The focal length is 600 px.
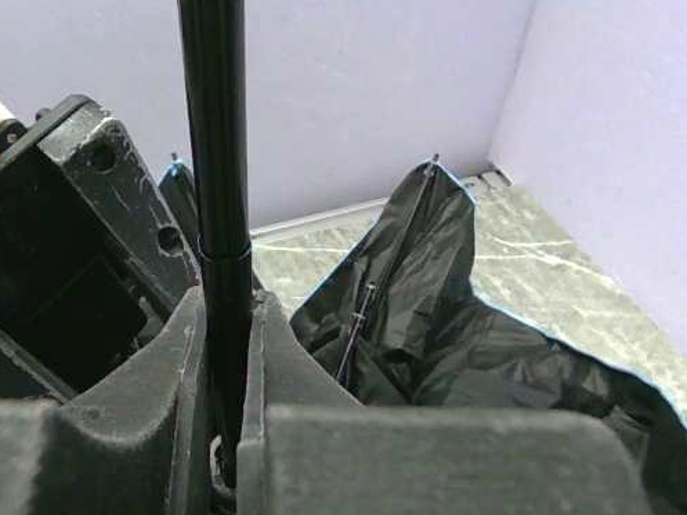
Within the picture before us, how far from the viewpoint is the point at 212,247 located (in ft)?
0.337

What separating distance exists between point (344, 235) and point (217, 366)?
0.665m

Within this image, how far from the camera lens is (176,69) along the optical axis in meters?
0.598

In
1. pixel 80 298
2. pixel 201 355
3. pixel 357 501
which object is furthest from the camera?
pixel 80 298

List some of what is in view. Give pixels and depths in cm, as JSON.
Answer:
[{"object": "shaft", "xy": [209, 79], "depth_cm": 8.0}]

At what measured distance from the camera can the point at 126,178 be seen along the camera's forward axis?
157 millimetres

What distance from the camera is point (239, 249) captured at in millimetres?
103

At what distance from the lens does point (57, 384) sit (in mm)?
159

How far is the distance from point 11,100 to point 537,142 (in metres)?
0.622

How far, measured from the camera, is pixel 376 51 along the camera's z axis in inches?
27.11

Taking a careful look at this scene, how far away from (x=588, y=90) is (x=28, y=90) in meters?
0.597

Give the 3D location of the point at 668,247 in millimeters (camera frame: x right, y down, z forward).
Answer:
(325, -11, 656)

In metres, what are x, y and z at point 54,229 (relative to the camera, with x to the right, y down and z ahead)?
(-0.077, -0.007, 0.150)

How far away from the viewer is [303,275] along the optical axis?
704 mm

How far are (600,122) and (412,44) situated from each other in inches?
8.77

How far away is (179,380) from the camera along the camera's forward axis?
0.087 metres

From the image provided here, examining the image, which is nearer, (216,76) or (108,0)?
(216,76)

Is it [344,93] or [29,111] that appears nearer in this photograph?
[29,111]
